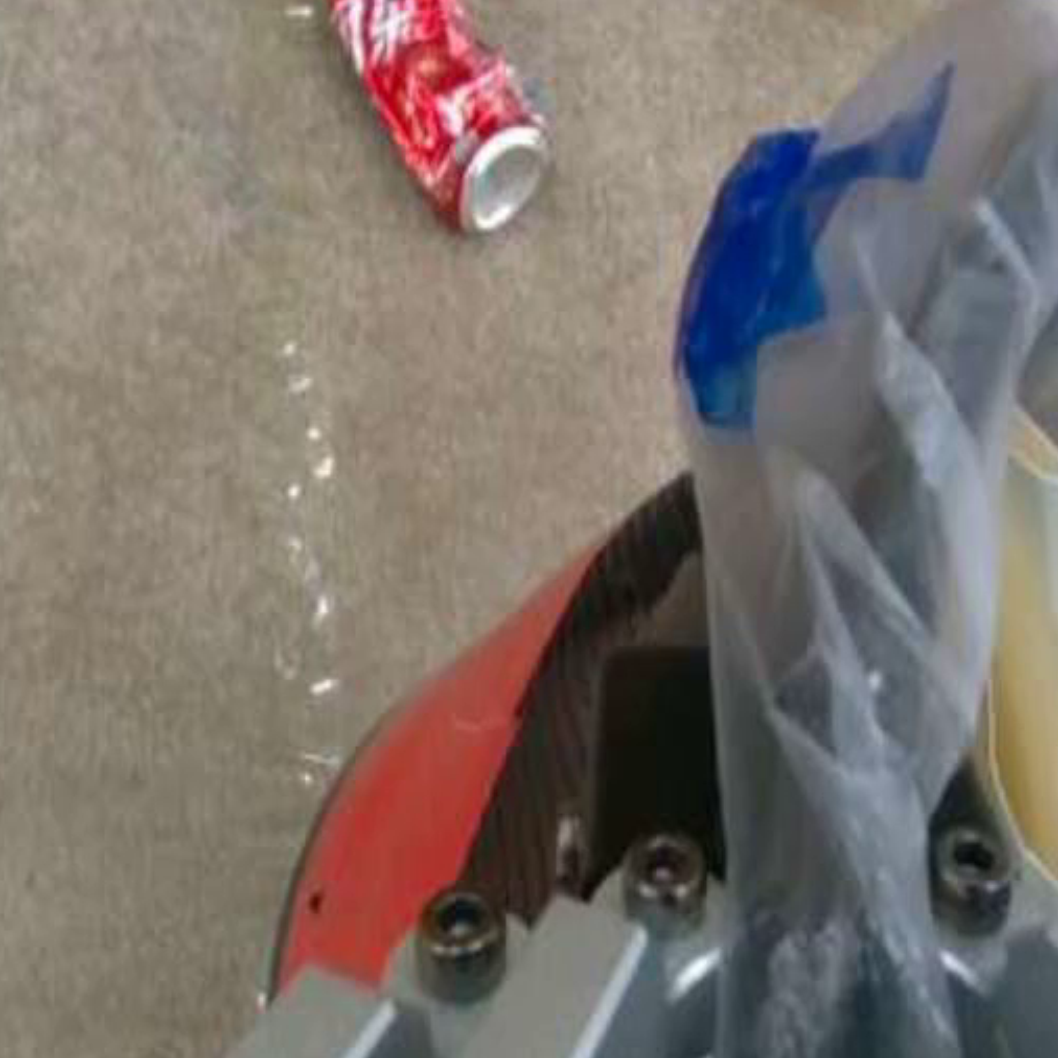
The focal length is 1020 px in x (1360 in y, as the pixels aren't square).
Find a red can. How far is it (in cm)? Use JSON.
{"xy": [435, 63], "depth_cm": 52.3}
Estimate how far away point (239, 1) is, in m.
0.528
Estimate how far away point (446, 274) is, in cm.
53.3
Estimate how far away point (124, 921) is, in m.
0.393
